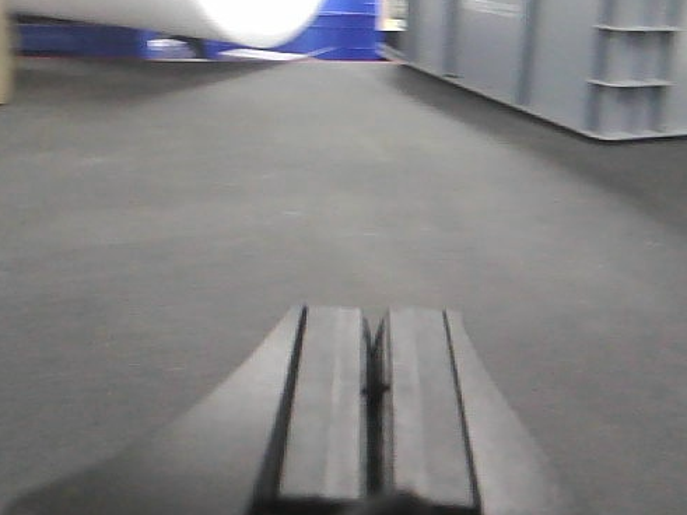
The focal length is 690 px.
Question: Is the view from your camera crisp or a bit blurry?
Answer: It's a bit blurry, with soft edges and little fine detail.

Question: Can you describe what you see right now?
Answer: I see my gripper fingers over a plain dark grey surface, with part of a grey ribbed container at the upper right, a white rounded object at the upper left and something blue in the background.

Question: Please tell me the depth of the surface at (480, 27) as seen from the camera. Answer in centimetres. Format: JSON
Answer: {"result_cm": 99.4}

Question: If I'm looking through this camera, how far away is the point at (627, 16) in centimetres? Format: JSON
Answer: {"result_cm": 75.6}

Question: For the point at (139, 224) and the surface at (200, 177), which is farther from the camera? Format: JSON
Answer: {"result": "surface at (200, 177)"}

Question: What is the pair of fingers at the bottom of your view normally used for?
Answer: Gripper fingers like these are normally used for grasping and holding objects.

